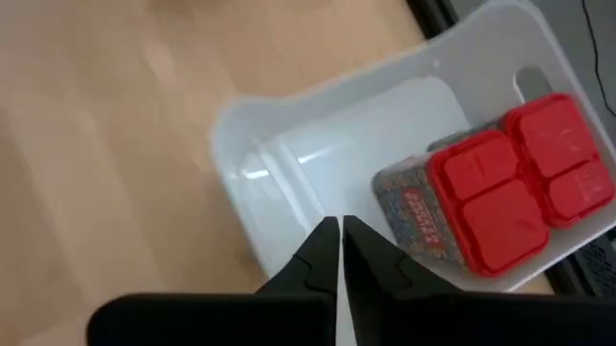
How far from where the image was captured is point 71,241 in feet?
0.644

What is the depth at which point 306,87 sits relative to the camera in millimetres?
236

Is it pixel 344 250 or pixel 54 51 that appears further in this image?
pixel 54 51

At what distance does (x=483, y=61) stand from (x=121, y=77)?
0.247 meters

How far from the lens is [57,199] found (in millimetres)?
199

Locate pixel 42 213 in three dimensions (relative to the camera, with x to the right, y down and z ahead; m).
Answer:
(-0.170, 0.025, 0.196)

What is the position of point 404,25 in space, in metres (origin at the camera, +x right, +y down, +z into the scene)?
(0.078, -0.124, 0.257)

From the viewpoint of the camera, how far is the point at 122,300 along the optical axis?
34 mm

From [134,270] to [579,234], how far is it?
0.258 m

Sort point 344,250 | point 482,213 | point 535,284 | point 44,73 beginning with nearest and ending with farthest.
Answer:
point 344,250, point 482,213, point 44,73, point 535,284

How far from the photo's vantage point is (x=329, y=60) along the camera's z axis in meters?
0.242

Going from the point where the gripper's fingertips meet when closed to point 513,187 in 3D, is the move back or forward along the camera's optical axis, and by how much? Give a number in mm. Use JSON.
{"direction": "forward", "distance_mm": 44}

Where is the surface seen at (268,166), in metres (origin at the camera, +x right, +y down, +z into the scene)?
(-0.030, -0.005, 0.220)

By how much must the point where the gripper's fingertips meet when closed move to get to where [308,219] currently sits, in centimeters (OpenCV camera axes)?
(-1.2, 1.3, 11.1)

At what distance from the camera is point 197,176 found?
8.44 inches

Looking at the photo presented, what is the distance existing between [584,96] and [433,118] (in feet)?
0.295

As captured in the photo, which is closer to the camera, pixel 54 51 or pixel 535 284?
pixel 54 51

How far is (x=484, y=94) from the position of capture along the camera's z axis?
0.718ft

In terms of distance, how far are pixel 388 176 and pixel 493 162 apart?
0.066 m

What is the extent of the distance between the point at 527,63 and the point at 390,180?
110mm

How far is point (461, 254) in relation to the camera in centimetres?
15.4

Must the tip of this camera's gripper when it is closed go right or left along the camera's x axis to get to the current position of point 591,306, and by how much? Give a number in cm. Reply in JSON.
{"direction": "right", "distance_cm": 2.1}

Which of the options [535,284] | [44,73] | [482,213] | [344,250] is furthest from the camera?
[535,284]

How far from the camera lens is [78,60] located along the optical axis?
213mm

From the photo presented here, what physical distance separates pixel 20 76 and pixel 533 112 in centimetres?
31.6

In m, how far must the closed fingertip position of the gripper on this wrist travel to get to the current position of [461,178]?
0.077

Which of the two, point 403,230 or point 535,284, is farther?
point 535,284
